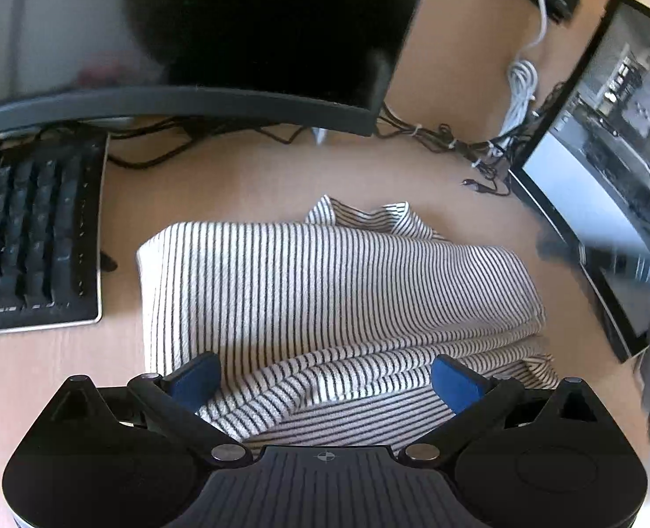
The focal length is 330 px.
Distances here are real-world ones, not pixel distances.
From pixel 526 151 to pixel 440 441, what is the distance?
51.5cm

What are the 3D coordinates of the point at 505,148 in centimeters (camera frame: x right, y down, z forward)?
(29.8, -19.4, 46.1)

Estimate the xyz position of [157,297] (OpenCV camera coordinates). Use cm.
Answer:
(-7.8, 1.5, 13.8)

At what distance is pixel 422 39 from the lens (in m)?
0.341

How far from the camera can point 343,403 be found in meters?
0.157

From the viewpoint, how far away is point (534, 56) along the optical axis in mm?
350

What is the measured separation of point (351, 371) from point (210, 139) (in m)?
0.253

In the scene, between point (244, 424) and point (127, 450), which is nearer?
point (127, 450)

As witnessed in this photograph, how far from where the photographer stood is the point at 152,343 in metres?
0.130

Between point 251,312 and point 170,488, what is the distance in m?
0.110

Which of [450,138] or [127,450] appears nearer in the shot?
[127,450]

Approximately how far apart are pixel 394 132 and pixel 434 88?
0.096 meters

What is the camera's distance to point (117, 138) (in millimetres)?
255

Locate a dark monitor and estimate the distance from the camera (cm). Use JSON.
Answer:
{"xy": [236, 43], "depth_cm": 13.7}

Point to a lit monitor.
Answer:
(611,171)

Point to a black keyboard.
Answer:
(33, 237)

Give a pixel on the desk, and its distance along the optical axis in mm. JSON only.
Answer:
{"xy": [236, 180], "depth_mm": 266}

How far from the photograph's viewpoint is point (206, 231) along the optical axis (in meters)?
0.152

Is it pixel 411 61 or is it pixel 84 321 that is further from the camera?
pixel 411 61

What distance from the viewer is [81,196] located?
15.6 centimetres

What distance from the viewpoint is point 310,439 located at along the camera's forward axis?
14.2 centimetres

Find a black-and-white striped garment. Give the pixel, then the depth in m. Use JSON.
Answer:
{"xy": [324, 295], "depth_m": 0.172}
